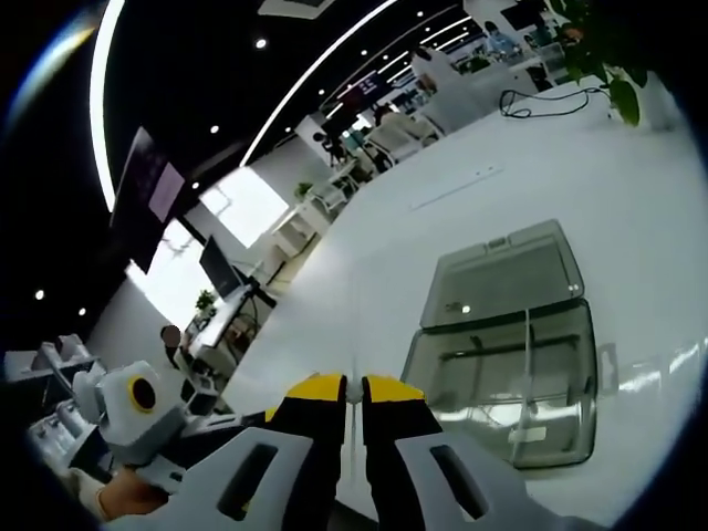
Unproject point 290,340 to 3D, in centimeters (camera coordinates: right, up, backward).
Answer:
(-14.9, -16.1, -51.2)

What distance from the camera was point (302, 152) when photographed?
586.4 centimetres

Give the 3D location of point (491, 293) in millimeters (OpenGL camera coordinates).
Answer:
(136, -23, -204)

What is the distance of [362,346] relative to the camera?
0.332 meters

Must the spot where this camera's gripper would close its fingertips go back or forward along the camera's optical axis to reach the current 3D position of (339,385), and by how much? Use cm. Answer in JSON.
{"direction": "back", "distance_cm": 3.1}

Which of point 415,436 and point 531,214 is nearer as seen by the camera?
point 415,436

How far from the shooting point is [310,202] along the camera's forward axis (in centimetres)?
377.5

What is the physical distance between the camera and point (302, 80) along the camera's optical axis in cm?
339.6

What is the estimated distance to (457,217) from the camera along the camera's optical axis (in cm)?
39.4

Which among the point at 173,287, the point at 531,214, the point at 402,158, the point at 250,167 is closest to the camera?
the point at 531,214

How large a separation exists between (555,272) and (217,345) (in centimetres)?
83.6

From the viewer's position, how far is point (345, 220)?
949 mm

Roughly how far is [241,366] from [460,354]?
642 millimetres

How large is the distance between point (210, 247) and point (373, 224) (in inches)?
24.70

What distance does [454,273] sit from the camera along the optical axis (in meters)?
0.264

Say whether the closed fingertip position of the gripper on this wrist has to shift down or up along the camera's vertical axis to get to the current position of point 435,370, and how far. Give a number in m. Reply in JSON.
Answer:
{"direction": "down", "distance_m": 0.042}

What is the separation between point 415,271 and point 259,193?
5.713m

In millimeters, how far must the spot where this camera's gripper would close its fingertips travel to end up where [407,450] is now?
75

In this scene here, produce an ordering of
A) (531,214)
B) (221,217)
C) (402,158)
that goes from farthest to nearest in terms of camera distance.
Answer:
(221,217) > (402,158) > (531,214)

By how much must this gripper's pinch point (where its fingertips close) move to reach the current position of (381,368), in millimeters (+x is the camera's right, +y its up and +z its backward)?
(29, -62, -150)

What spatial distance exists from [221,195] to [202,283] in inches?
83.62

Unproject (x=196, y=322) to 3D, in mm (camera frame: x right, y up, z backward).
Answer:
(-2205, -722, -2662)

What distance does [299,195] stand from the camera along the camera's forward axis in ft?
14.083

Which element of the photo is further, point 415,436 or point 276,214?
point 276,214

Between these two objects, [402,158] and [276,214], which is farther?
[276,214]

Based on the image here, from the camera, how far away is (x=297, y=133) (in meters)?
5.314

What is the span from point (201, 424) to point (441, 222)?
465 millimetres
